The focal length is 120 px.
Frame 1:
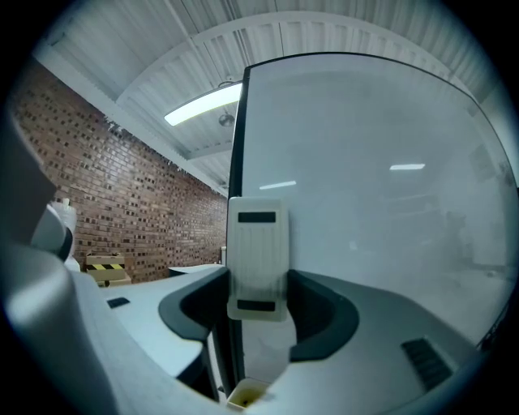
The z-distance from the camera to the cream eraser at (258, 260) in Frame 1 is 3.4 in.
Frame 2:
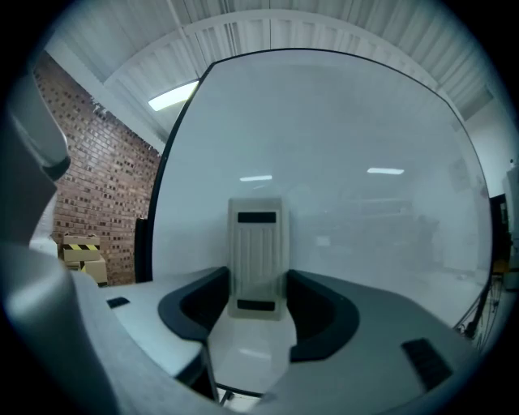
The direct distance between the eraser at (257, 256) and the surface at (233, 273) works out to 0.9 in.
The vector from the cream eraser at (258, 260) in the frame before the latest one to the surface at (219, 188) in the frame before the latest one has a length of 148.3 in.
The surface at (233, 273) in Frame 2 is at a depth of 3.5 in.
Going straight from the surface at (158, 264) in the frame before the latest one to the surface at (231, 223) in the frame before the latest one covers 92.3 in.
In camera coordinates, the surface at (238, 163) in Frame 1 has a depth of 6.4 in.
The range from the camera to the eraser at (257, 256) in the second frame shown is 3.5 in.
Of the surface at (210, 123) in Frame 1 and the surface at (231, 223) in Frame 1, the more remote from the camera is the surface at (210, 123) in Frame 1.
